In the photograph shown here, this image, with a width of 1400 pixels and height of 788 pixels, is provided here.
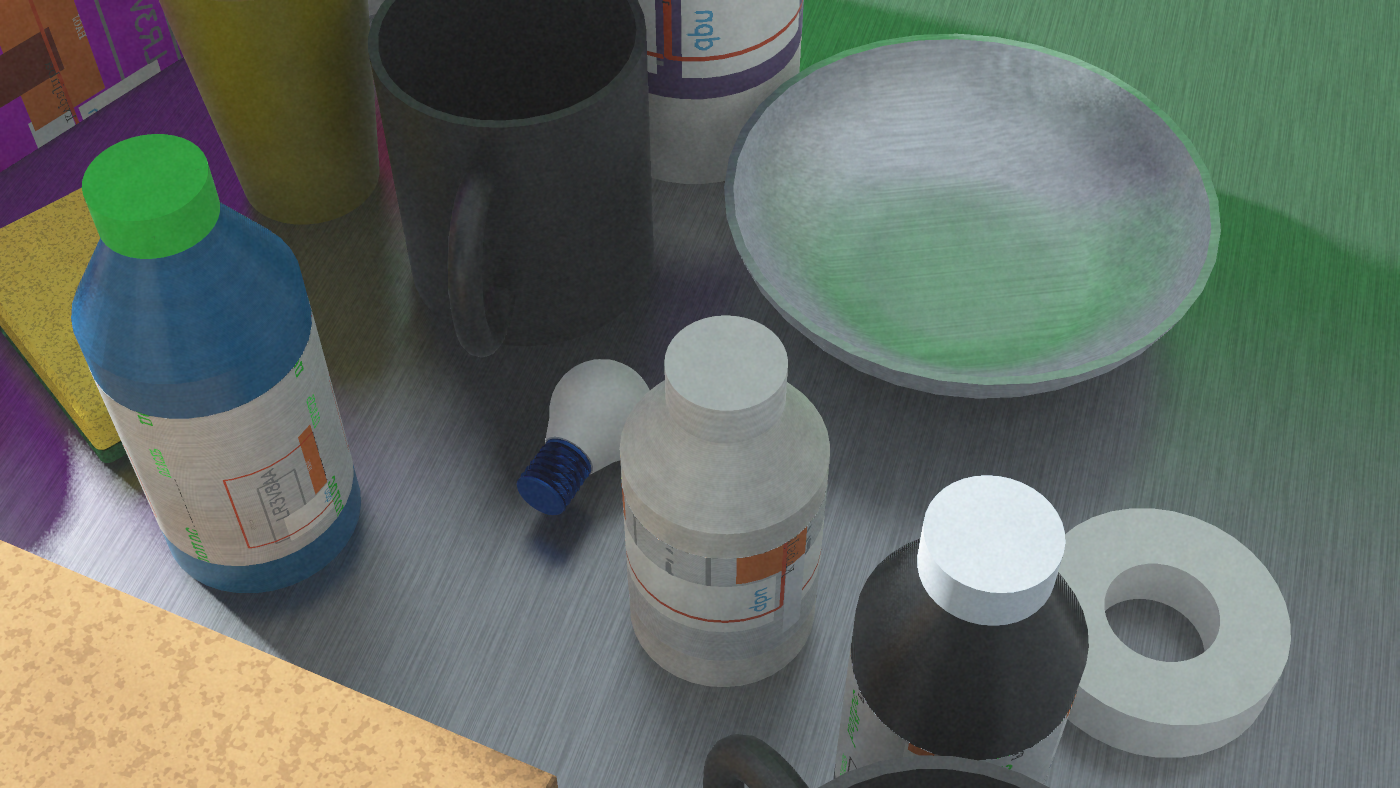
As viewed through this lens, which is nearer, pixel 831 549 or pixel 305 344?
pixel 305 344

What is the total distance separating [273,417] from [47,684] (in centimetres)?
8.7

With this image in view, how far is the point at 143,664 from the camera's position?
0.434 metres

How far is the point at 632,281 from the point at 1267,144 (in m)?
0.242

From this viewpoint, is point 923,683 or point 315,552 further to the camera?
point 315,552

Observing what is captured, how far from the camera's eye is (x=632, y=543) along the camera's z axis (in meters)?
0.454

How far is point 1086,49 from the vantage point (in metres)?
0.656

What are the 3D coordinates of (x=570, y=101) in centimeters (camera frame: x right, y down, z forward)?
(-4.4, -10.0, 58.2)

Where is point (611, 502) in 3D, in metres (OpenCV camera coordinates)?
(-0.027, 0.033, 0.524)

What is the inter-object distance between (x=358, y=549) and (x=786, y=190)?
0.190 m

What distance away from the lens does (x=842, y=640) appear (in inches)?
19.42

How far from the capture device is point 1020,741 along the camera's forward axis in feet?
1.254

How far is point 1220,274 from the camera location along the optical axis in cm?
58.2

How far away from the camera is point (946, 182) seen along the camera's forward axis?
0.604 m

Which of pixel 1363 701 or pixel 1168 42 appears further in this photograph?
pixel 1168 42

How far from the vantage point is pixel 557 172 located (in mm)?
505

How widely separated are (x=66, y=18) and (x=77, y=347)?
14.0cm
